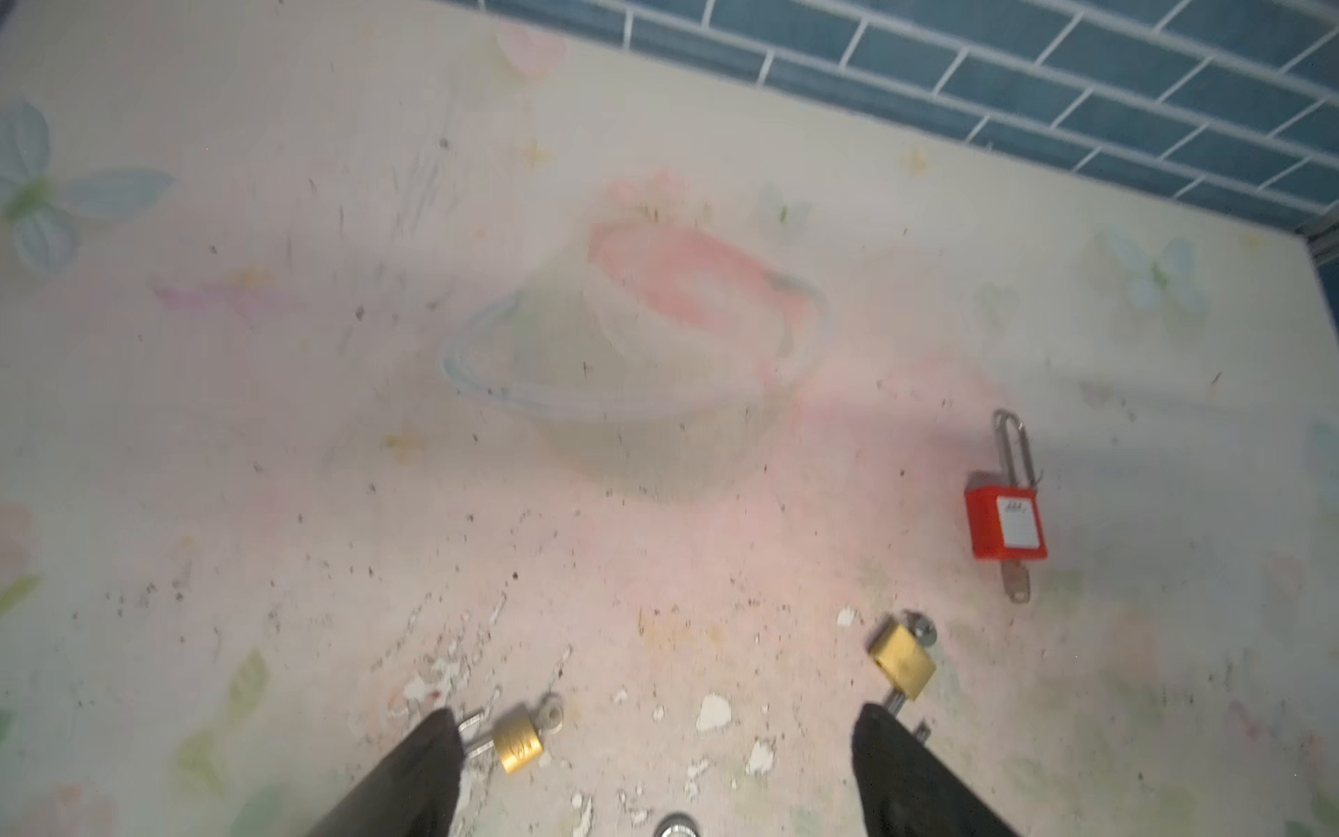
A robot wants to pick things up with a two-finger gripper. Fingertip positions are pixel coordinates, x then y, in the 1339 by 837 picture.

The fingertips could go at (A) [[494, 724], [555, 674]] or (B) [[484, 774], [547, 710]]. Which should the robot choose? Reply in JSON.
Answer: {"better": "B", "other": "slips"}

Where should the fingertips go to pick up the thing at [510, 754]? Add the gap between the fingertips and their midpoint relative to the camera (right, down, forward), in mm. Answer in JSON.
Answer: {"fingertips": [[456, 769], [577, 720]], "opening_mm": 63, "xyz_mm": [-69, 140, 247]}

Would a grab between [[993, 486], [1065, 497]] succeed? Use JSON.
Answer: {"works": false, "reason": "finger_hits_object"}

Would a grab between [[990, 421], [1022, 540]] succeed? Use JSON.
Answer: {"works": false, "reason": "finger_hits_object"}

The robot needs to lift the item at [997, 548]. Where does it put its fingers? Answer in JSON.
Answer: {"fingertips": [[973, 475], [1025, 598]]}

